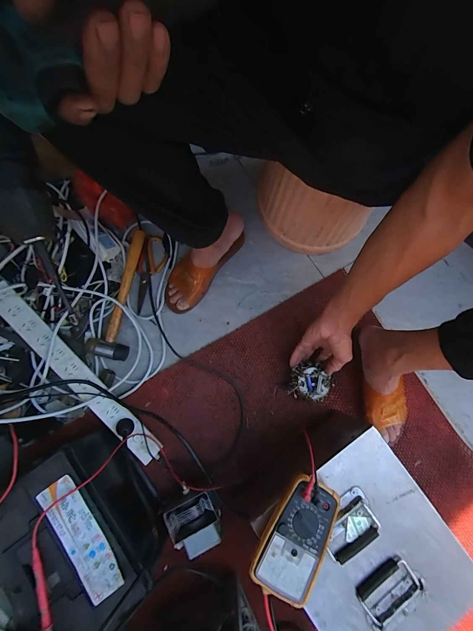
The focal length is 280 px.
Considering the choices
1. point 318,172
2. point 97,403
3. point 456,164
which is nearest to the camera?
point 456,164

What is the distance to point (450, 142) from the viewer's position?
275mm

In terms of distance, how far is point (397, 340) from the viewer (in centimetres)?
56.1

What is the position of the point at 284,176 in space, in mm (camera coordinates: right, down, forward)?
(98, -282, 560)

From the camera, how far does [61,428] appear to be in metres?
0.626

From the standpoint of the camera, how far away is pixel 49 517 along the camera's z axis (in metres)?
0.422

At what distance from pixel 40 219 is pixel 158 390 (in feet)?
1.701

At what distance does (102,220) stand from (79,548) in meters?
0.642

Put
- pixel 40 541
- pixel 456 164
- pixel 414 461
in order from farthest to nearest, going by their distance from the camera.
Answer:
pixel 414 461
pixel 40 541
pixel 456 164

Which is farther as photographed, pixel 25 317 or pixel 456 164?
pixel 25 317

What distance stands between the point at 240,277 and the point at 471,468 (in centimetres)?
70.2

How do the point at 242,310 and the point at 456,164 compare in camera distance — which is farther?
the point at 242,310

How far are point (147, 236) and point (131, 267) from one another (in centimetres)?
9.6

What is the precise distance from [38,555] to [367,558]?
510 millimetres

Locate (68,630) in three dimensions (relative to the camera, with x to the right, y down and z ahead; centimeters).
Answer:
(-24.2, 45.2, 39.8)

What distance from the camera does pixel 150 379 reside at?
65.0cm

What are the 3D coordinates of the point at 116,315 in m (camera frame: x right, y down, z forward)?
(-0.283, 0.000, 0.652)

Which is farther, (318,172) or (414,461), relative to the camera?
(414,461)

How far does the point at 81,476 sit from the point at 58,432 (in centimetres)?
23.7

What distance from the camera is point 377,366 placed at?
0.587 m

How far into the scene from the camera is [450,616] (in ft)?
1.447

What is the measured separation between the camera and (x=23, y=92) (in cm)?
16.8

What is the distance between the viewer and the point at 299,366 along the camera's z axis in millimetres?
646
